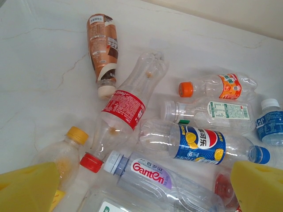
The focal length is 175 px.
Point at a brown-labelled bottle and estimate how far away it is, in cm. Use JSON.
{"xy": [102, 49], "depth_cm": 31.5}
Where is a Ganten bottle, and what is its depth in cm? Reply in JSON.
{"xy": [154, 174], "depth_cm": 24.1}
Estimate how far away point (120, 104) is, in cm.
26.7
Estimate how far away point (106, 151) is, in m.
0.26
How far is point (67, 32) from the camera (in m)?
0.38
